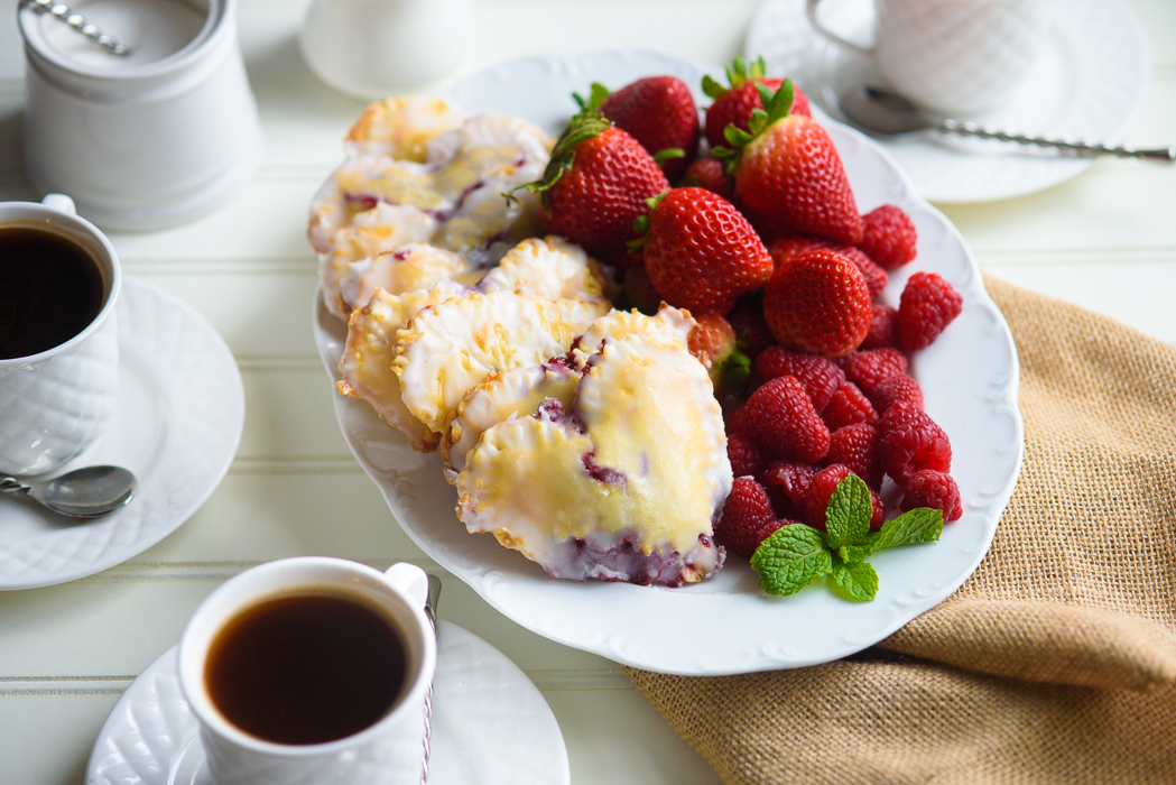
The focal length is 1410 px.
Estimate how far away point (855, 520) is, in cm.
44.2
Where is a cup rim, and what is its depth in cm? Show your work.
Location: (216, 622)
Opposite edges: (176, 661), (435, 658)
Apparent size = sqrt((435 - 176)**2 + (661 - 658)**2) = 259 px
Physical size ~ 6.7 cm
Depth = focal length * physical size / apparent size = 1410 * 6.7 / 259 = 36.5 cm
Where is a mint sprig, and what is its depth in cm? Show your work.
Location: (839, 545)
Opposite edges: (757, 571), (942, 513)
Apparent size = sqrt((942 - 757)**2 + (571 - 513)**2) = 194 px
Physical size ~ 6.1 cm
Depth = focal length * physical size / apparent size = 1410 * 6.1 / 194 = 44.3 cm
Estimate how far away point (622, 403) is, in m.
0.43
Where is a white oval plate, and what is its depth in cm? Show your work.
Location: (732, 593)
Opposite edges: (355, 452), (1020, 452)
Apparent size = 1020 - 355 = 665 px
Physical size ~ 20.9 cm
Depth = focal length * physical size / apparent size = 1410 * 20.9 / 665 = 44.3 cm
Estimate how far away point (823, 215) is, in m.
0.50
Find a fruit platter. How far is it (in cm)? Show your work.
Location: (668, 370)
Opposite edges: (315, 199), (991, 523)
Apparent size = sqrt((991 - 315)**2 + (523 - 199)**2) = 750 px
Physical size ~ 24.4 cm
Depth = focal length * physical size / apparent size = 1410 * 24.4 / 750 = 45.9 cm
